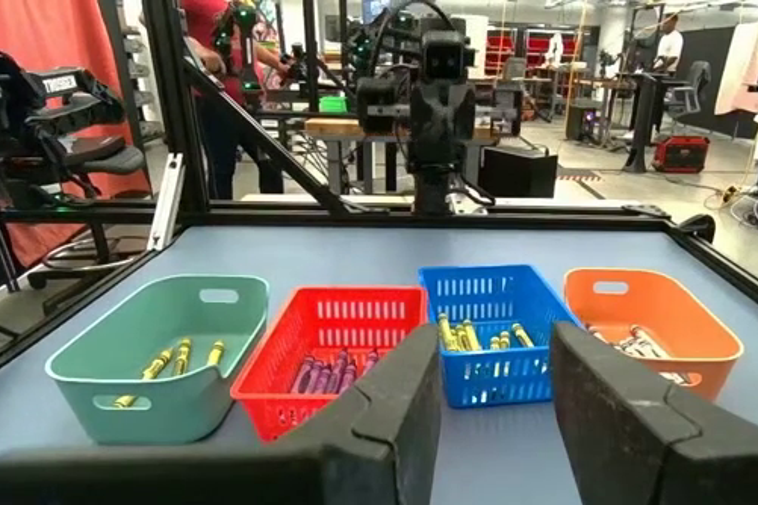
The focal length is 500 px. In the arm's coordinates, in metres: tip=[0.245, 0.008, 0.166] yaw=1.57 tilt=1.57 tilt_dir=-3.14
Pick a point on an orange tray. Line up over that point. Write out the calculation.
Orange tray: at (618, 297)
Going straight down, the gripper lands: below the image
Offset right in the image ≈ 0.155 m
Offset up in the image ≈ 0.338 m
Image right, in the arm's axes = (cos(yaw), sin(yaw)) = (cos(1.57), sin(1.57)) = (0.001, 1.000)
Image up, in the arm's axes = (-sin(yaw), cos(yaw)) = (-1.000, 0.001)
Move = offset right × image right + offset up × image up = 0.155 × (0.001, 1.000) + 0.338 × (-1.000, 0.001) = (-0.338, 0.155) m
New position = tip + move = (0.245, 0.008) + (-0.338, 0.155) = (-0.093, 0.163) m
Length of the move = √((-0.338)² + 0.155²) = 0.372 m
Already lined up (within 0.02 m)? 0.372 ≥ 0.02, so no
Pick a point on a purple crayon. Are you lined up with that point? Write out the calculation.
Purple crayon: at (301, 380)
Going straight down, the gripper lands: below the image
Offset right in the image ≈ -0.118 m
Offset up in the image ≈ 0.226 m
Image right, in the arm's axes = (cos(yaw), sin(yaw)) = (cos(1.57), sin(1.57)) = (0.001, 1.000)
Image up, in the arm's axes = (-sin(yaw), cos(yaw)) = (-1.000, 0.001)
Move = offset right × image right + offset up × image up = -0.118 × (0.001, 1.000) + 0.226 × (-1.000, 0.001) = (-0.226, -0.118) m
New position = tip + move = (0.245, 0.008) + (-0.226, -0.118) = (0.019, -0.110) m
Length of the move = √((-0.226)² + (-0.118)²) = 0.255 m
Lined up (within 0.02 m)? 0.255 ≥ 0.02, so no
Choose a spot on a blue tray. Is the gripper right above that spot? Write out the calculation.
Blue tray: at (493, 295)
Going straight down, the gripper lands: below the image
Offset right in the image ≈ 0.037 m
Offset up in the image ≈ 0.344 m
Image right, in the arm's axes = (cos(yaw), sin(yaw)) = (cos(1.57), sin(1.57)) = (0.001, 1.000)
Image up, in the arm's axes = (-sin(yaw), cos(yaw)) = (-1.000, 0.001)
Move = offset right × image right + offset up × image up = 0.037 × (0.001, 1.000) + 0.344 × (-1.000, 0.001) = (-0.344, 0.037) m
New position = tip + move = (0.245, 0.008) + (-0.344, 0.037) = (-0.099, 0.045) m
Length of the move = √((-0.344)² + 0.037²) = 0.346 m
Lined up (within 0.02 m)? 0.346 ≥ 0.02, so no
